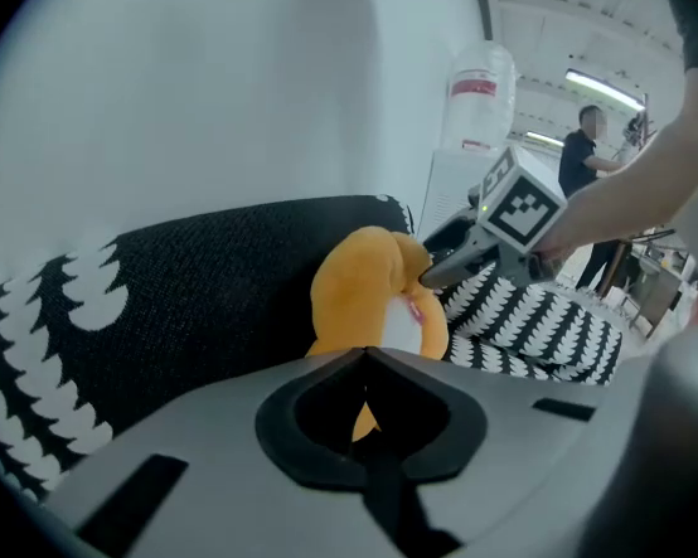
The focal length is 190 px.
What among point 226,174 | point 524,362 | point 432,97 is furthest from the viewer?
point 432,97

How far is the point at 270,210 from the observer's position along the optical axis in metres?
0.19

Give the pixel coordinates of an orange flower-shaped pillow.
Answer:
(360, 282)

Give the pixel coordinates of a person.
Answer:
[581,150]

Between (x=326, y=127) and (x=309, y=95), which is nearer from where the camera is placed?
(x=309, y=95)

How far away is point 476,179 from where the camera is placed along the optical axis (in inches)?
20.60

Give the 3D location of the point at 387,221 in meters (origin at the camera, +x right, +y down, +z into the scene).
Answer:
(0.069, -0.105, 0.328)

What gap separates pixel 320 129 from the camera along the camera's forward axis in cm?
21.5

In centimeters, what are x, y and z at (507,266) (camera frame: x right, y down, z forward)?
(17.4, -1.0, 17.0)

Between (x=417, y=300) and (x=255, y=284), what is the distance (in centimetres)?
23.3

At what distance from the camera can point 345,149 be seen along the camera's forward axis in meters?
0.27

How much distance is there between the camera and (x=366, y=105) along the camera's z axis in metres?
0.25

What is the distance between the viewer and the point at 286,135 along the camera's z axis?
0.18 m

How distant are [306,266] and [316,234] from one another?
42 mm

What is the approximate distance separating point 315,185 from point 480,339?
0.45 metres

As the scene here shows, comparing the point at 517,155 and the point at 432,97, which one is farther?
the point at 432,97

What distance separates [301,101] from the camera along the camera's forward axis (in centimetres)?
17.4

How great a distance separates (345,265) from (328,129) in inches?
8.31

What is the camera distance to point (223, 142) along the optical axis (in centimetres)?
14.0
